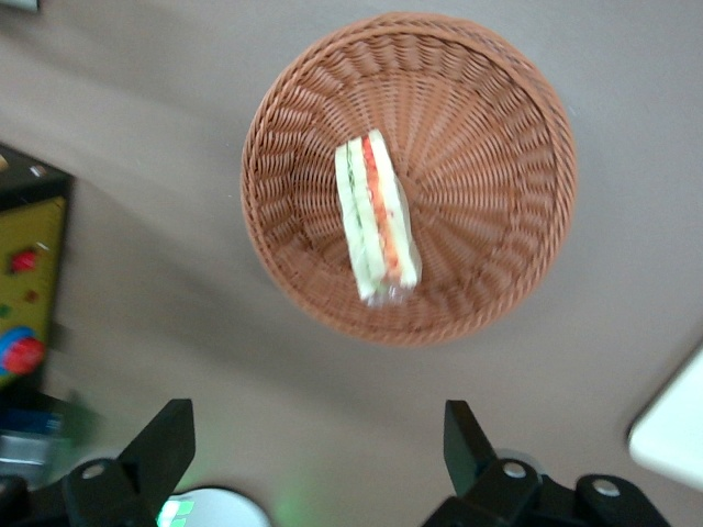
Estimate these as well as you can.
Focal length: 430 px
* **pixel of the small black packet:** Small black packet not found.
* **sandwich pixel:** [378, 219]
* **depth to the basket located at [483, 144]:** 15 inches.
